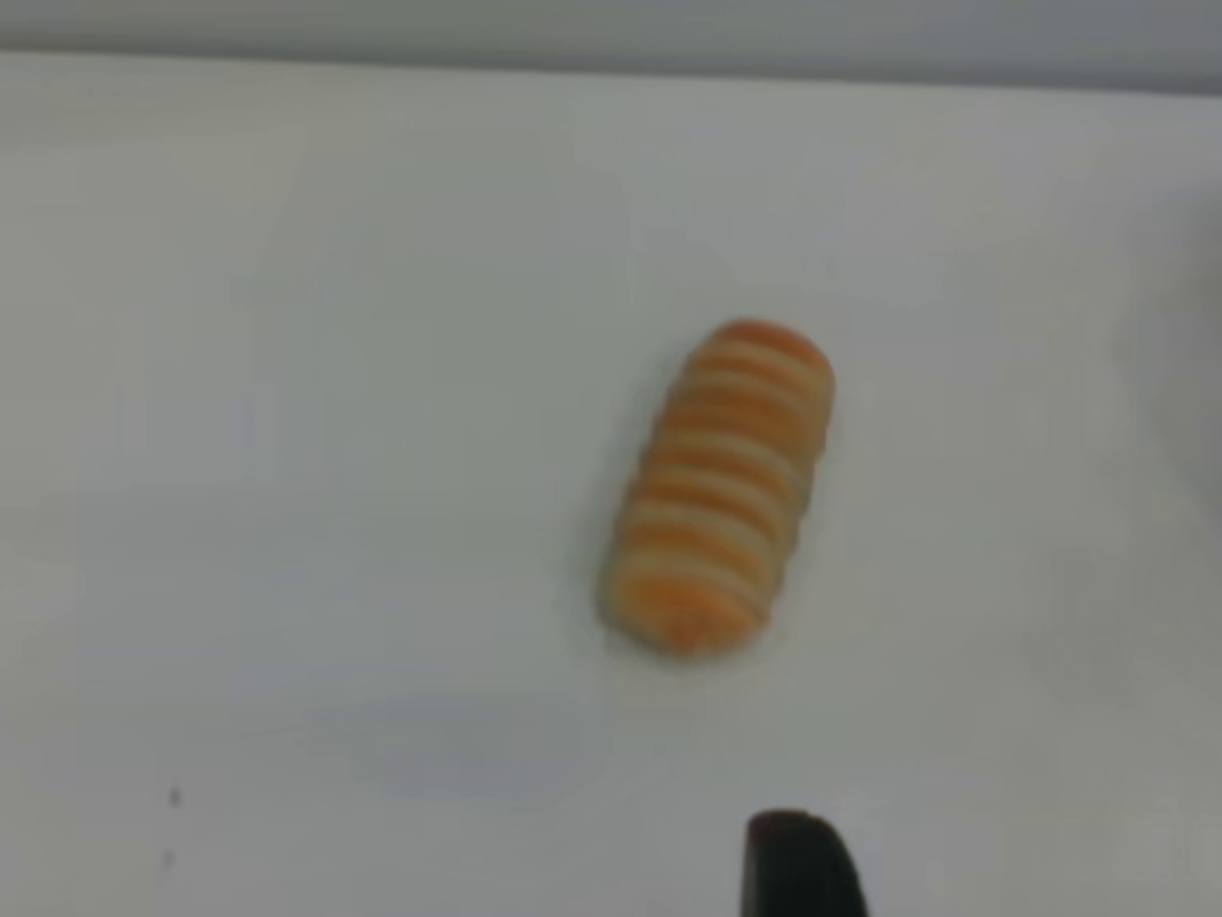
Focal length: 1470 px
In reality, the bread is 6 cm wide.
